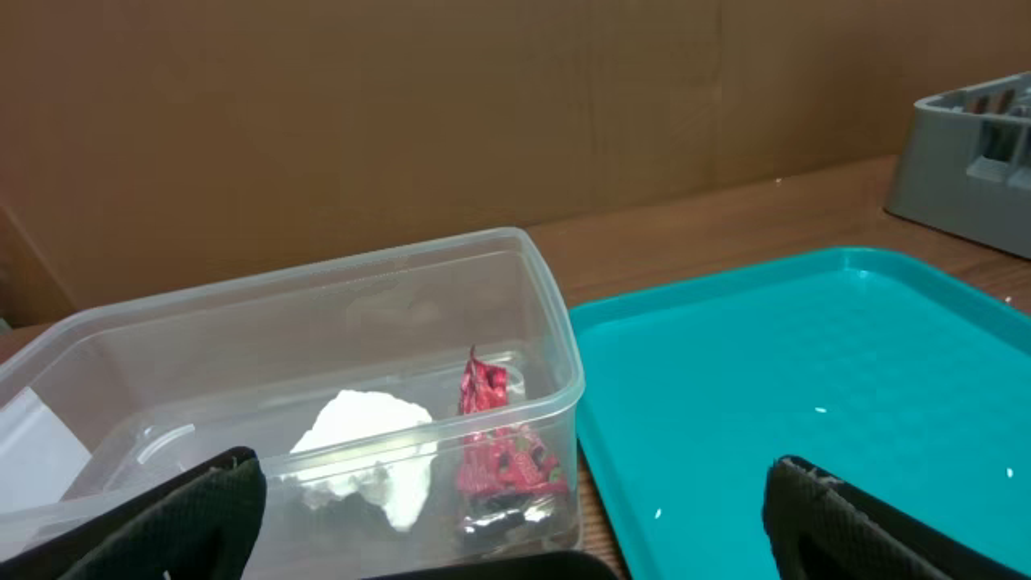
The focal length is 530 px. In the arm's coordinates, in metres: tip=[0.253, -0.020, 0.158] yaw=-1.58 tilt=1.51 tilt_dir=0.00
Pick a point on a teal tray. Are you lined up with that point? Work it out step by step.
Teal tray: at (832, 356)
Where the gripper would land if lowered vertically: below the picture
Error right in the picture ≈ 0.191 m
Error up in the picture ≈ 0.217 m
Picture right, in the arm's axes = (cos(yaw), sin(yaw)) = (cos(-1.58), sin(-1.58)) = (-0.009, -1.000)
Picture up, in the arm's axes = (-sin(yaw), cos(yaw)) = (1.000, -0.009)
Move = error right · picture right + error up · picture up = 0.191 · (-0.009, -1.000) + 0.217 · (1.000, -0.009) = (0.215, -0.193) m
Target = tip + move = (0.253, -0.020) + (0.215, -0.193) = (0.468, -0.213) m
Length of the move = √(0.215² + (-0.193)²) = 0.289 m
Lined up (within 0.02 m)? 0.289 ≥ 0.02, so no
